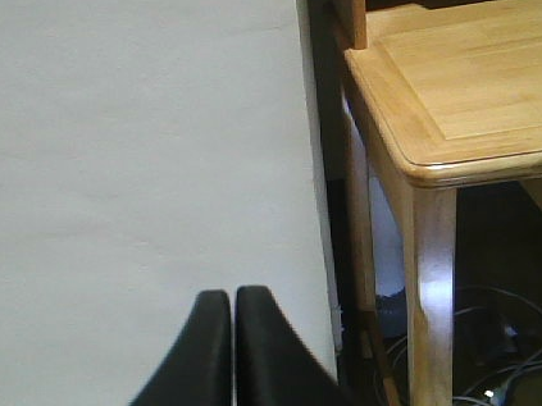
Query: Figure out whether the point at (420, 94) or the point at (60, 226) is nearer the camera.
Result: point at (420, 94)
Query: ok so the point at (467, 332) and the point at (153, 402), which one is further away from the camera in this shot
Result: point at (467, 332)
Query: Range to the point at (536, 287), in mm?
Result: 1470
Query: What's the camera depth reading for the point at (258, 396), in mm?
Result: 84
